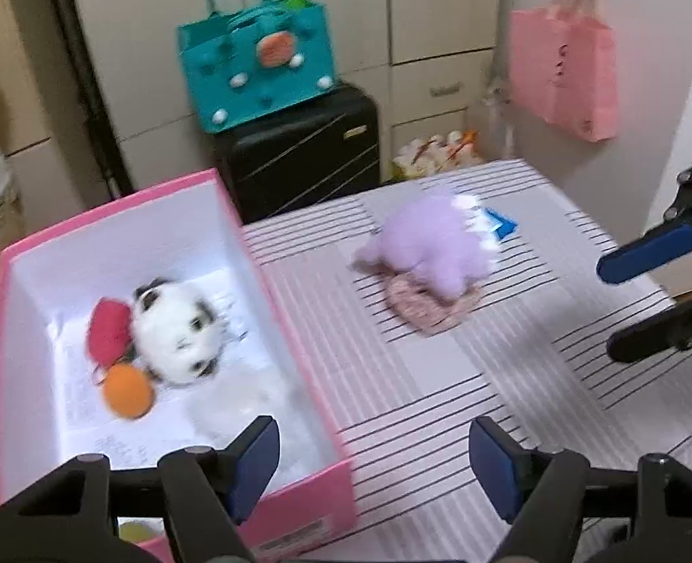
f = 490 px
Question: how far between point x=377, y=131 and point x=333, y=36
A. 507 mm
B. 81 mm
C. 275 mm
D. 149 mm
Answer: C

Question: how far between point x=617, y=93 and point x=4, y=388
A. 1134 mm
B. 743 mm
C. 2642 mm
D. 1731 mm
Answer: A

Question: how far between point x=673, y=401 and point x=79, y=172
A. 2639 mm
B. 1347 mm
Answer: B

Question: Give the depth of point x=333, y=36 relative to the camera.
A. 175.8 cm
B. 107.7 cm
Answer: B

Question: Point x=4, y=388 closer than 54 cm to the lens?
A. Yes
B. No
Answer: A

